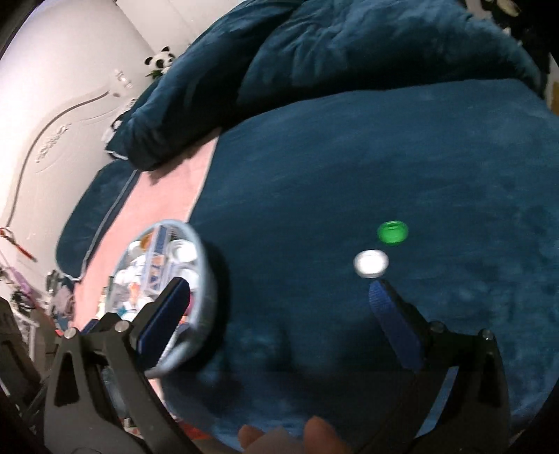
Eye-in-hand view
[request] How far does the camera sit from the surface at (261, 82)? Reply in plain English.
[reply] The camera sees the surface at (261, 82) at a depth of 16.6 in.
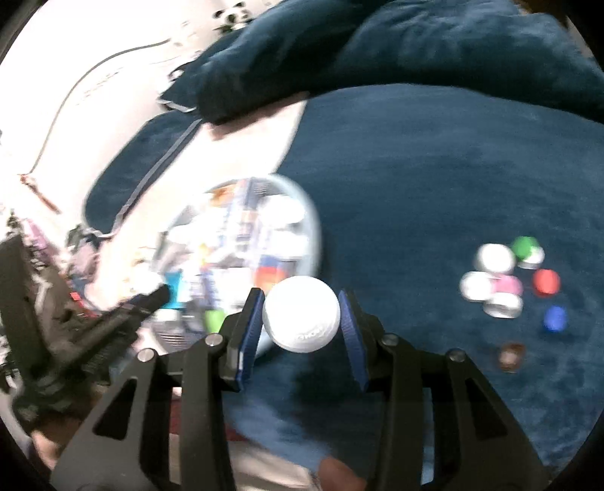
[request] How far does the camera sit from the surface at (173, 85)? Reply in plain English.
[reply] The camera sees the surface at (173, 85) at a depth of 23.1 in.
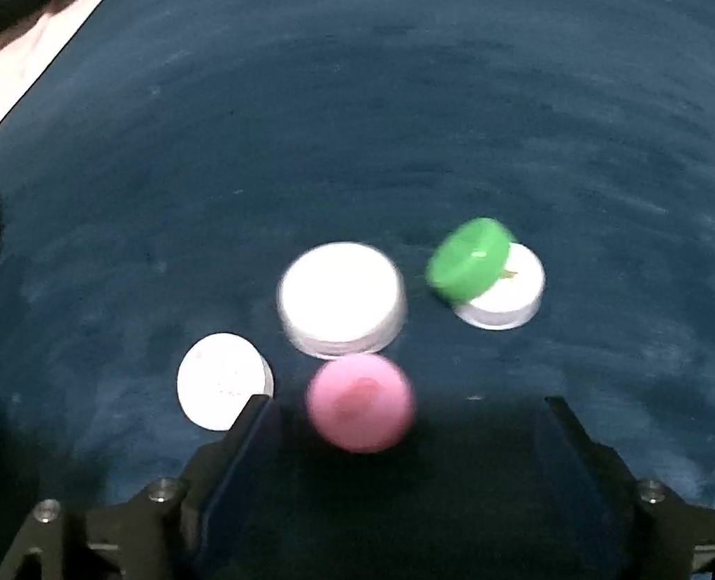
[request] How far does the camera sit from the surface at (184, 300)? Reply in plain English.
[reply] The camera sees the surface at (184, 300) at a depth of 5.6 in.
